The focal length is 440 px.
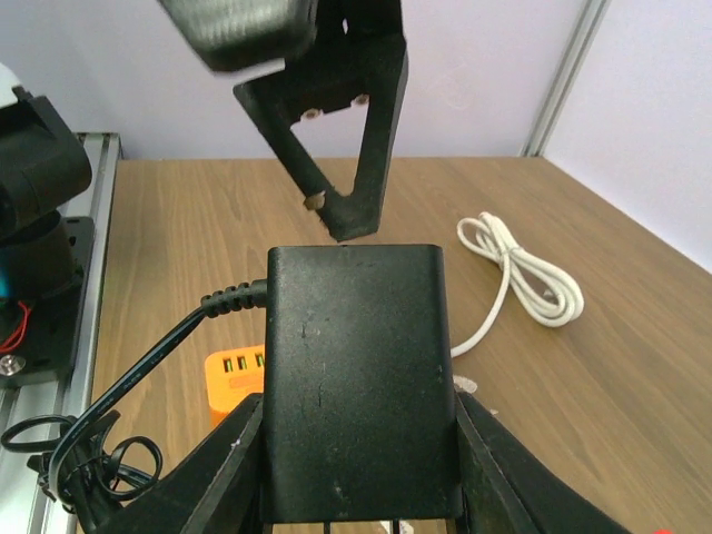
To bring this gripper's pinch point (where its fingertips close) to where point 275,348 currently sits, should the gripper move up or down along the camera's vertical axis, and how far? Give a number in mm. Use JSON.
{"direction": "up", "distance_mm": 18}

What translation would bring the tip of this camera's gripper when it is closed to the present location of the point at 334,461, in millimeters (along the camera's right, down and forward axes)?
(-4, -1, -23)

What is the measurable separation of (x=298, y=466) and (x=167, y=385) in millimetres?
275

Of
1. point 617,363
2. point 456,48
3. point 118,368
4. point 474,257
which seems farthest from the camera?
point 456,48

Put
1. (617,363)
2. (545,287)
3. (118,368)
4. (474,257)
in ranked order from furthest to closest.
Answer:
(474,257), (545,287), (617,363), (118,368)

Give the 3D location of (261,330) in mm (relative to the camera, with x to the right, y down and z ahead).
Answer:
(-80, 52, 365)

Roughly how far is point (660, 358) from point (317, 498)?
45.8 centimetres

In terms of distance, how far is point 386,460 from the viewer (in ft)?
0.239

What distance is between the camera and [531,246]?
0.542 m

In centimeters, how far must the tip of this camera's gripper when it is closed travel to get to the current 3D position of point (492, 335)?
33.5

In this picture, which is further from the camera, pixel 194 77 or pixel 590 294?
pixel 194 77

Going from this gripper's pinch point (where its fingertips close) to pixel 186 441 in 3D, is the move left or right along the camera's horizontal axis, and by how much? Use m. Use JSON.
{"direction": "left", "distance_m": 0.112}

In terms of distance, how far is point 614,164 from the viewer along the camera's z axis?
698 mm

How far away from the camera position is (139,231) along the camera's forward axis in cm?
44.3

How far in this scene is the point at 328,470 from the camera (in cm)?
7.2

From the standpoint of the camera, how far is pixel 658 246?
597mm

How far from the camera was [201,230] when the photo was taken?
1.515ft

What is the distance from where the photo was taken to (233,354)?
11.92 inches

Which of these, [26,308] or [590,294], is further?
[590,294]

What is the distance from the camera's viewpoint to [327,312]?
0.263 feet

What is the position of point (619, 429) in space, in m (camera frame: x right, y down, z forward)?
(0.207, 0.128, 0.342)

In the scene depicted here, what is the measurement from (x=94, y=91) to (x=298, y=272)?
2.006ft

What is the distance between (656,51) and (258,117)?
0.705 m

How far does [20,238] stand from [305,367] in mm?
327

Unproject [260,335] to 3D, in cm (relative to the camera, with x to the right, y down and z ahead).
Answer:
(-8.0, 5.5, 36.1)

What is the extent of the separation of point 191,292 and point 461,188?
0.417 metres

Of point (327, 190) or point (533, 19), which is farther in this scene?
point (533, 19)
